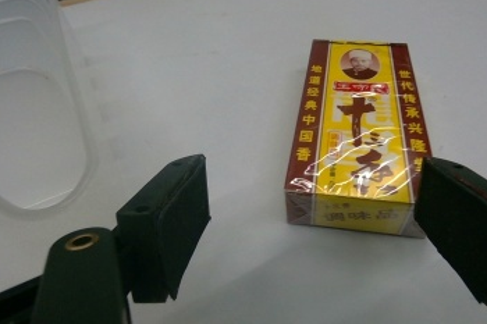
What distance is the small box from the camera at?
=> 12.9 cm
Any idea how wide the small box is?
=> 5.7 cm
